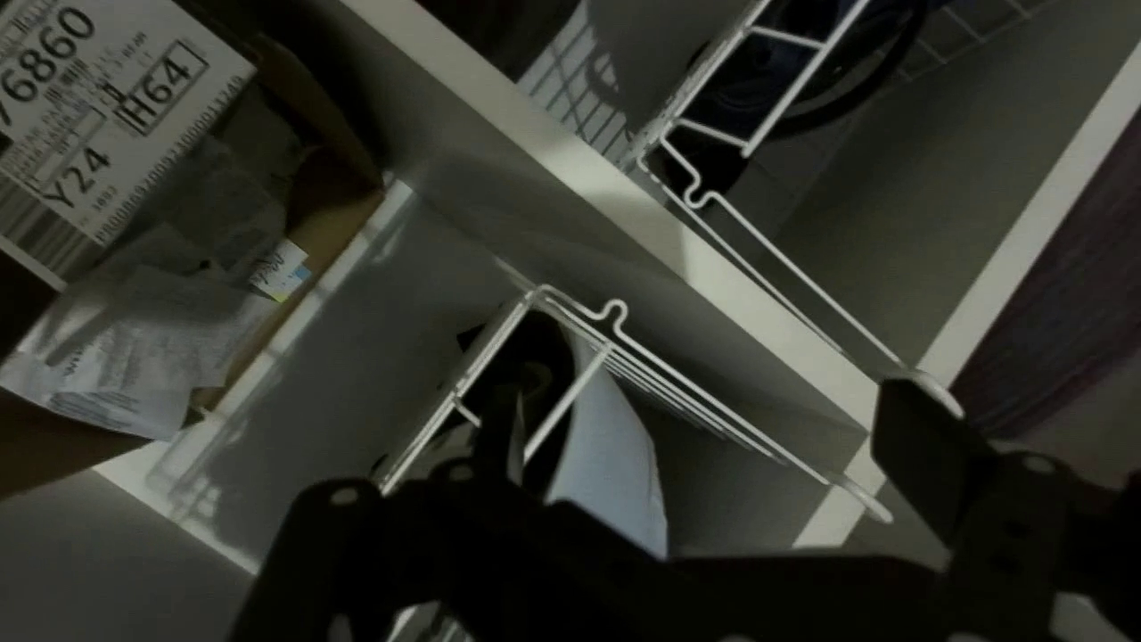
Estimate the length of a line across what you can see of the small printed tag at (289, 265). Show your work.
Real size: about 4.4 cm
Endpoints: (265, 293), (303, 250)
Apparent size = sqrt((303 - 265)^2 + (293 - 250)^2) = 57 px
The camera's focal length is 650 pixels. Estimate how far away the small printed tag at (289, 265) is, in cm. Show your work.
Depth = focal length * real size / apparent size = 650 * 4.4 / 57 = 50.2 cm
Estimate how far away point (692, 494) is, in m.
0.39
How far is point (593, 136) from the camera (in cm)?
57.5
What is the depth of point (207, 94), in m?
0.23
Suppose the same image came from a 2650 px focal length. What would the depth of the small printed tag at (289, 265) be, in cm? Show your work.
Depth = focal length * real size / apparent size = 2650 * 4.4 / 57 = 204.6 cm
